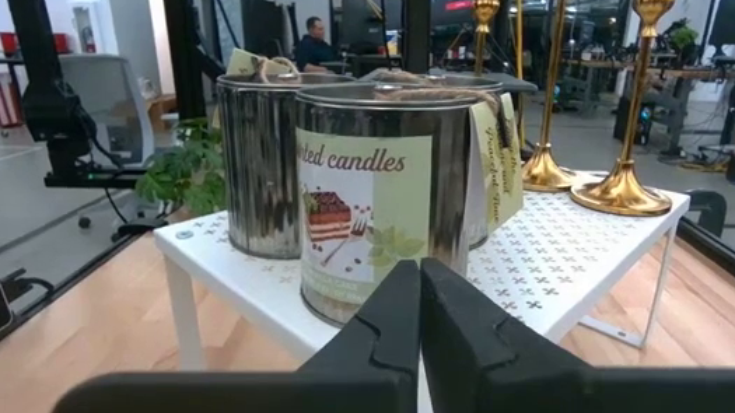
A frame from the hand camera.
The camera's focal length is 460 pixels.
Between the spot at pixel [576, 86] and the spot at pixel [60, 4], the nearer to the camera turns out to be the spot at pixel [60, 4].
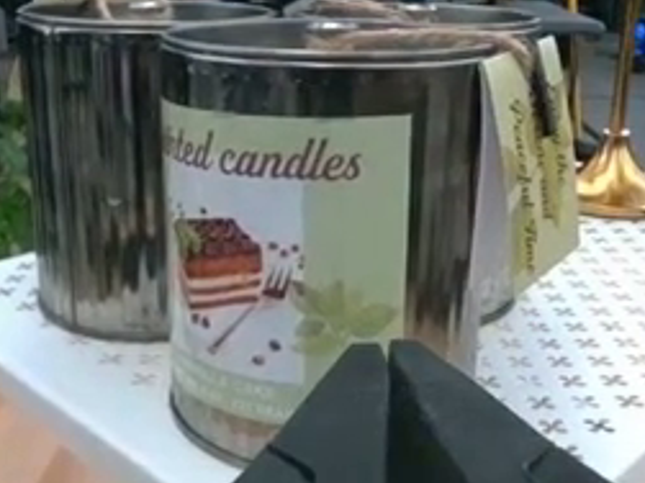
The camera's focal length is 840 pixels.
Between the spot at pixel [530, 345] and the spot at pixel [199, 453], the nearer to the camera turns out to be the spot at pixel [199, 453].
